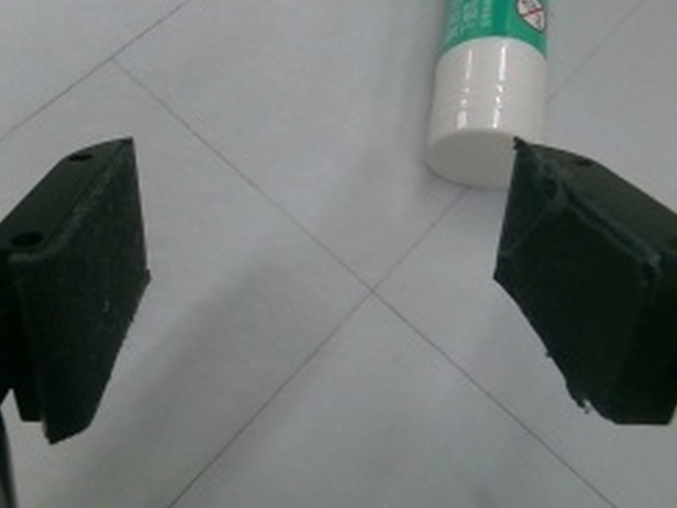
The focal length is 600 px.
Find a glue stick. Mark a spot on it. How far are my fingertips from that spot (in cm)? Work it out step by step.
Where the fingertips would meet: pixel (309, 215), depth ≈ 10.8 cm
Glue stick: pixel (489, 79), depth ≈ 13.5 cm
Forward = object depth - fingertip depth = 13.5 - 10.8 = 2.7 cm
Right of the fingertips ≈ 4.2 cm
Down from the fingertips ≈ -3.2 cm
Total distance = √(forward² + right² + down²) = √(2.7² + 4.2² + (-3.2)²) = 5.9 cm
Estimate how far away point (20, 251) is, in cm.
7.6
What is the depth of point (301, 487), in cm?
12.4
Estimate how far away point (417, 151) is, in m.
0.154
